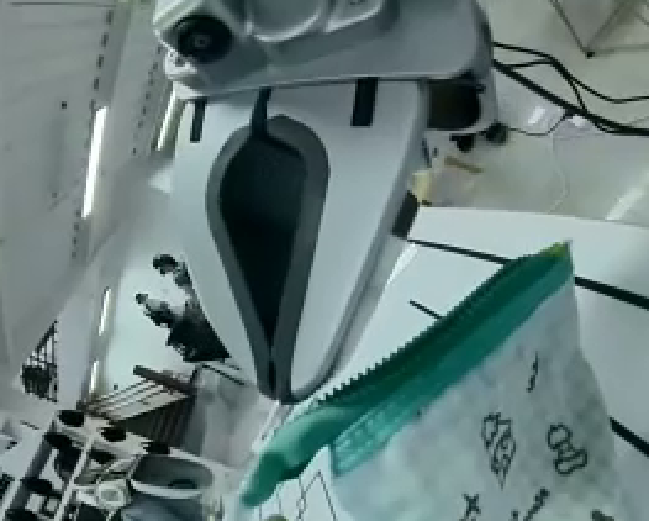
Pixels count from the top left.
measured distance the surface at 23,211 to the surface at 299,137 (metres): 3.606
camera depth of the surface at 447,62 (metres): 0.095
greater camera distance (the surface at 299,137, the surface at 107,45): surface at 107,45
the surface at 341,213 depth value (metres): 0.112
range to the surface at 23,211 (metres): 2.633
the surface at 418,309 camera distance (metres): 0.462
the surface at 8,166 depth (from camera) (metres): 2.231
